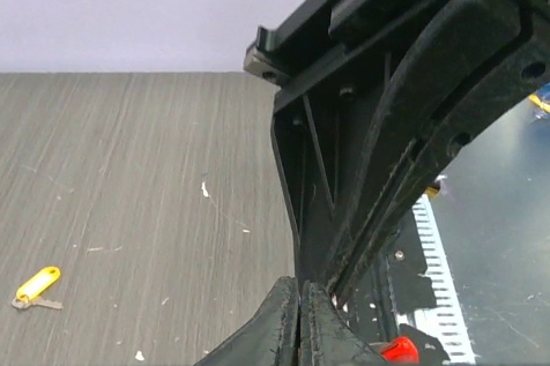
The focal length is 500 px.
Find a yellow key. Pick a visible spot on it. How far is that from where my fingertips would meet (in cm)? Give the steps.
Where the fingertips would meet: pixel (296, 286), depth ≈ 14.9 cm
Yellow key: pixel (41, 281), depth ≈ 52.6 cm
Forward = object depth − fingertip depth = 52.6 − 14.9 = 37.7 cm
Right of the fingertips ≈ -27.7 cm
Down from the fingertips ≈ 4.0 cm
Distance = √(forward² + right² + down²) = √(37.7² + (-27.7)² + 4.0²) = 47.0 cm
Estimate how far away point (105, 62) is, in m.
0.827
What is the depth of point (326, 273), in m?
0.180
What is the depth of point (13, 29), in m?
0.784
